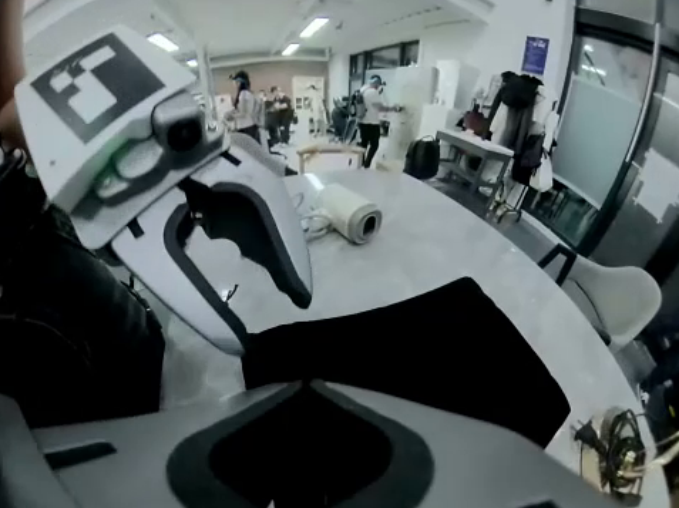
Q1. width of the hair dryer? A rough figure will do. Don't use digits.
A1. seven centimetres

